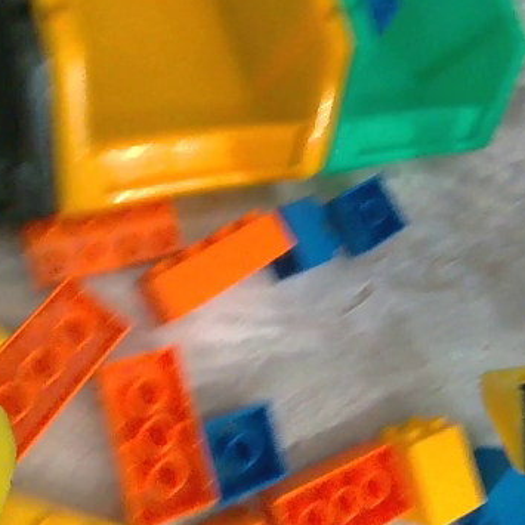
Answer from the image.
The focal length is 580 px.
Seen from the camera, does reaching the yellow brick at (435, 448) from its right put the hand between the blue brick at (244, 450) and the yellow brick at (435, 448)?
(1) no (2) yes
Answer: (1) no
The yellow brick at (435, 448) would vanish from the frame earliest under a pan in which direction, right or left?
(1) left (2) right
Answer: (1) left
